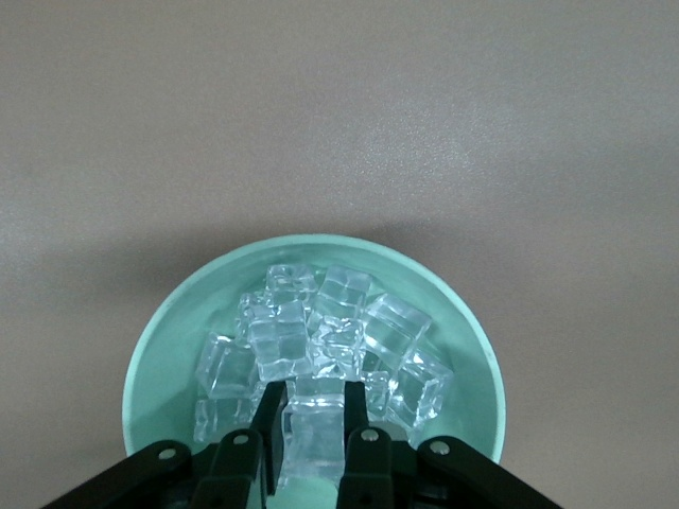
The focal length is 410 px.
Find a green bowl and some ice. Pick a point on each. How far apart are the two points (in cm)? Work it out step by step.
Green bowl: at (161, 386), depth ≈ 15.6 cm
Ice: at (337, 338), depth ≈ 17.7 cm
Difference in the image plane ≈ 6.9 cm
Depth difference = 17.7 - 15.6 = 2.1 cm
Total distance = √(difference in the image plane² + depth difference²) = √(6.9² + 2.1²) = 7.2 cm
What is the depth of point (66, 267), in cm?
19.1
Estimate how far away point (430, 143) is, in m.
0.18
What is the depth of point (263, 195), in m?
0.19
